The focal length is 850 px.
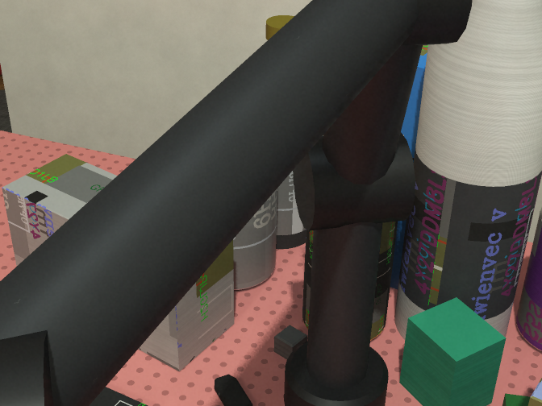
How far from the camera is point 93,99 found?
46.55 inches

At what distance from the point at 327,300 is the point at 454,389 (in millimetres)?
114

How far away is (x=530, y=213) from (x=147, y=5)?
652 millimetres

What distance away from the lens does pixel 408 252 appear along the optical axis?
2.020ft

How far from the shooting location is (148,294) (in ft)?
0.79

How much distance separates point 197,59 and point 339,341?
632mm

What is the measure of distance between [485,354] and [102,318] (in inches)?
15.20

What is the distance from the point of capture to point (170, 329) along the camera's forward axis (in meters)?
0.60

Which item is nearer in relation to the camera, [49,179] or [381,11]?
[381,11]

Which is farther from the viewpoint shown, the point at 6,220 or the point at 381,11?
the point at 6,220

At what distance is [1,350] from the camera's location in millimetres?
203

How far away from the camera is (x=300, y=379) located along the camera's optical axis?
56.5 centimetres

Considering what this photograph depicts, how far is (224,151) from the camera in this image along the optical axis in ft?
0.90

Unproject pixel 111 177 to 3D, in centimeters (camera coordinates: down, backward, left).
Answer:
(-2.0, -66.2, 12.4)

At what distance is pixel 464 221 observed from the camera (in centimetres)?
56.3

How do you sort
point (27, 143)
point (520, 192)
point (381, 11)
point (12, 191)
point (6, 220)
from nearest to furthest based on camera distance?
point (381, 11) < point (520, 192) < point (12, 191) < point (6, 220) < point (27, 143)

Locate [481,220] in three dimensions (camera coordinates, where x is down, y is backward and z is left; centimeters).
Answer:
(1.2, -56.0, -14.0)

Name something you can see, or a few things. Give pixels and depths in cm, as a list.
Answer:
- block [451,357]: 54.6 cm
- cube [288,341]: 62.1 cm
